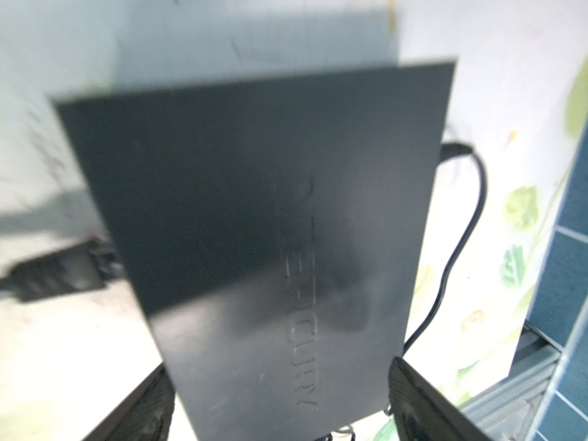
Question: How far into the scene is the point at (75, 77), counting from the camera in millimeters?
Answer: 65 millimeters

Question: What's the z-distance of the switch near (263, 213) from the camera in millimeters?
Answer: 72 millimeters

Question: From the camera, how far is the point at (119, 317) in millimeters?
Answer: 94 millimeters

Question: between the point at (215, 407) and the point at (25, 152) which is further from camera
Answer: The point at (215, 407)

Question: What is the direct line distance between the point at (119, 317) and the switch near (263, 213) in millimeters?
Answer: 76 millimeters

